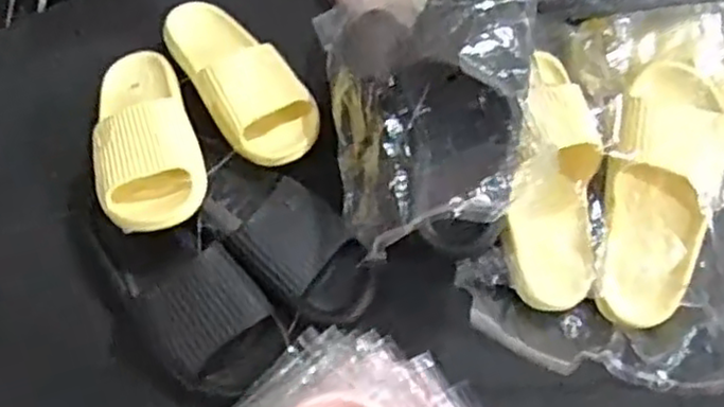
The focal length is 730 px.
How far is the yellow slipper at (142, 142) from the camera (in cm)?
76.1
